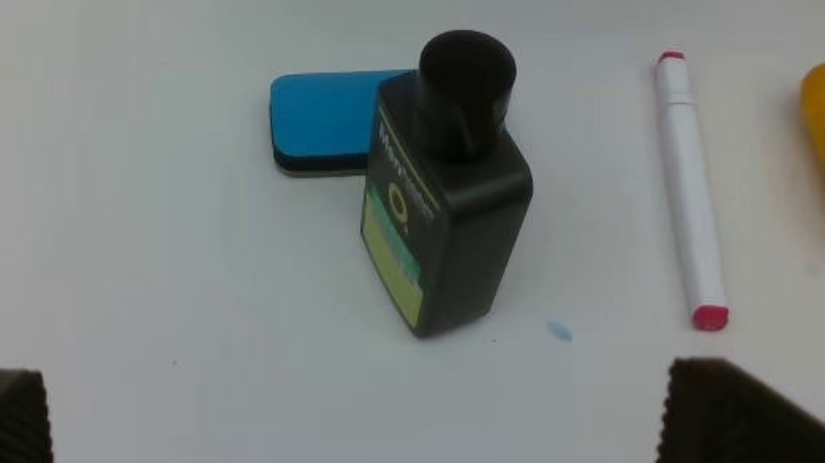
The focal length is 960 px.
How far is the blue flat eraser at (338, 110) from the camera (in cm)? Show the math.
Real size ≈ 5.0 cm
Edge pixels: (337, 73), (341, 174)
Size in the image = sqrt((341 - 337)^2 + (174 - 73)^2) = 101 px
Depth = focal length * real size / size in the image = 960 * 5.0 / 101 = 47.5 cm
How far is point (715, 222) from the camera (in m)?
0.426
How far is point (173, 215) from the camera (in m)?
0.429
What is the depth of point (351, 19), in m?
0.506
